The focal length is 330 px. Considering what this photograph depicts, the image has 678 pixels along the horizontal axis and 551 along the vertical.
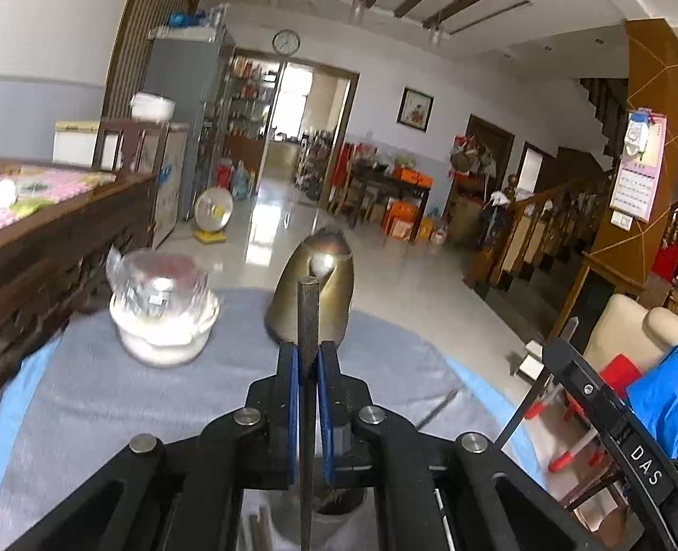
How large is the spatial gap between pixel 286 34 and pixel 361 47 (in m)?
1.03

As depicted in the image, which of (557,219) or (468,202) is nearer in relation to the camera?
(557,219)

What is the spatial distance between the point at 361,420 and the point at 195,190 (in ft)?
10.04

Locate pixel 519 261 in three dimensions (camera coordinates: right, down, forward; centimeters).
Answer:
(182.3, -13.0, 299.5)

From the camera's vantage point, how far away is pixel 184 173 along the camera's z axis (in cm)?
244.7

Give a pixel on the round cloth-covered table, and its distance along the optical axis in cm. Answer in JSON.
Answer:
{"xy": [97, 398], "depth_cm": 34.9}

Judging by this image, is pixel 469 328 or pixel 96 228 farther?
pixel 469 328

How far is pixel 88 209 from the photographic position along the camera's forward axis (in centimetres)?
48.3

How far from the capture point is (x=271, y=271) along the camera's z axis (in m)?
2.33

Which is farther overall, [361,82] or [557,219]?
[361,82]

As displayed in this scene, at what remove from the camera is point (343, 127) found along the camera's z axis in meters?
4.25

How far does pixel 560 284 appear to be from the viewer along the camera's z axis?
2.64 metres

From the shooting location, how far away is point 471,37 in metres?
3.02

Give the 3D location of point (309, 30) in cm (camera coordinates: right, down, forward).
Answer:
(-29.6, -327.9, 356.4)

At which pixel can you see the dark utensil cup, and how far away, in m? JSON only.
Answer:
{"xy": [322, 517], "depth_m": 0.237}

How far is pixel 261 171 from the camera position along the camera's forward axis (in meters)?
4.40

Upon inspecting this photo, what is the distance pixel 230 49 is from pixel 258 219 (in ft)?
5.95

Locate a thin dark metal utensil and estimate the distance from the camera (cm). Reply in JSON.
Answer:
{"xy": [307, 306], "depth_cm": 11.1}

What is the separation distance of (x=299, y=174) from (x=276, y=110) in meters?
1.04

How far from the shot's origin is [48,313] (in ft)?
1.32
